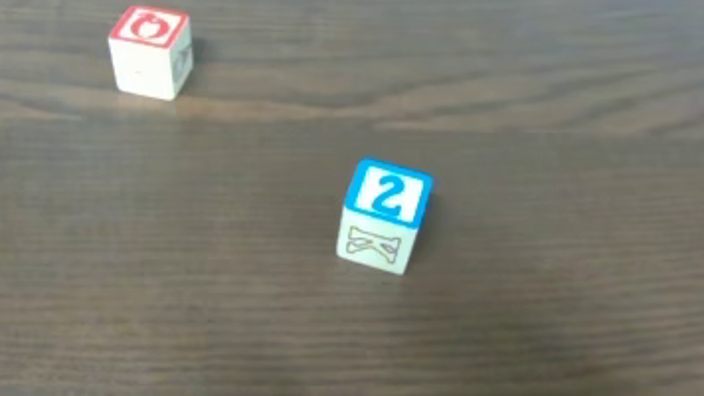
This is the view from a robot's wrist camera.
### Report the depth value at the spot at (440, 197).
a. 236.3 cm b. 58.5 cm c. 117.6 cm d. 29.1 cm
d. 29.1 cm

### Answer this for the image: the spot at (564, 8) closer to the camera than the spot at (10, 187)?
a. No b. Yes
a. No

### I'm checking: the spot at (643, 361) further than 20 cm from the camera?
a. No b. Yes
b. Yes

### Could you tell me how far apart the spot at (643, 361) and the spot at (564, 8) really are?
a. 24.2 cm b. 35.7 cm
a. 24.2 cm

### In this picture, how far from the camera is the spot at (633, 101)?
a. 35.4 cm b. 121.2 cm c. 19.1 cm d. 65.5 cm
a. 35.4 cm

